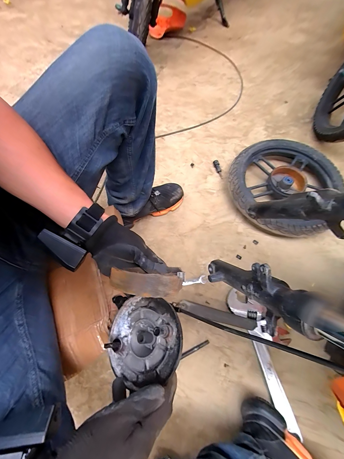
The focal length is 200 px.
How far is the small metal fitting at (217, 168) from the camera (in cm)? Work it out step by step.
Edge pixels: (214, 160), (222, 177)
Actual span across the line of sight ≈ 7.3 cm
Span in the image = √((222 - 214)² + (177 - 160)²) = 19 px
Depth = focal length × actual span / span in the image = 200 × 7.3 / 19 = 76.8 cm
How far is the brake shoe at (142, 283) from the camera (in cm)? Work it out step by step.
Edge pixels: (109, 281), (182, 285)
Actual span across the line of sight ≈ 8.8 cm
Span in the image = √((182 - 109)² + (285 - 281)²) = 73 px
Depth = focal length × actual span / span in the image = 200 × 8.8 / 73 = 24.1 cm
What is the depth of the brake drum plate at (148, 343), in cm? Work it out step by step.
Edge pixels: (136, 296), (136, 390)
Actual span across the line of sight ≈ 14.4 cm
Span in the image = 390 - 296 = 94 px
Depth = focal length × actual span / span in the image = 200 × 14.4 / 94 = 30.6 cm
